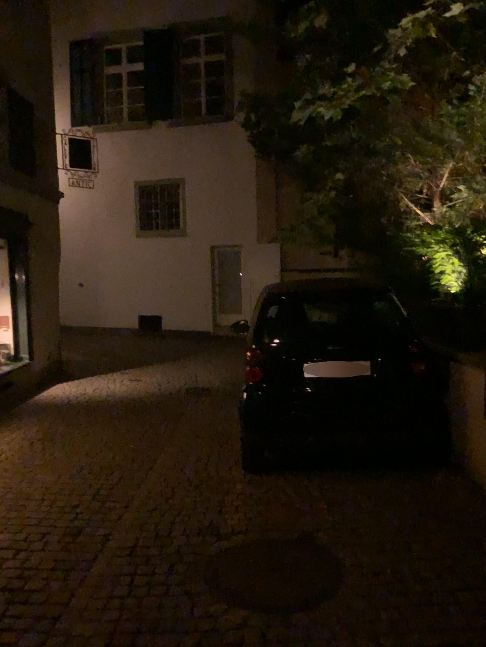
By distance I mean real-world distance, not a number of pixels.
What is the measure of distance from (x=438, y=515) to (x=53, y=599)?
229cm

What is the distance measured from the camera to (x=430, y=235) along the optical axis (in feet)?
14.8

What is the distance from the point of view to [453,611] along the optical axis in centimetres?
244

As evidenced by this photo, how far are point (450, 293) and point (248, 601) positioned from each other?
3.06m

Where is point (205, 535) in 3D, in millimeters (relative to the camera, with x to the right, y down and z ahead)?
(-226, 1344, 3295)

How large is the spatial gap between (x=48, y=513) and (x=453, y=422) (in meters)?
3.13

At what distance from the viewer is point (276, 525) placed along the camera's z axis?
3387mm

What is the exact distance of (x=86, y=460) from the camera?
15.4 ft

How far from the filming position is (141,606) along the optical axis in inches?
103

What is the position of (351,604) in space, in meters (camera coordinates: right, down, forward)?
(0.52, 1.36, 2.55)

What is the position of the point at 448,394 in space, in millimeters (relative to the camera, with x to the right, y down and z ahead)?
(1714, 649, 4480)

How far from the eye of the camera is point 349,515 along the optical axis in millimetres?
3455

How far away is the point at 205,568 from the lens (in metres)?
2.92

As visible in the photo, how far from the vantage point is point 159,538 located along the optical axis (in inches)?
129

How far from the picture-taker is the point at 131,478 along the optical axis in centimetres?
430
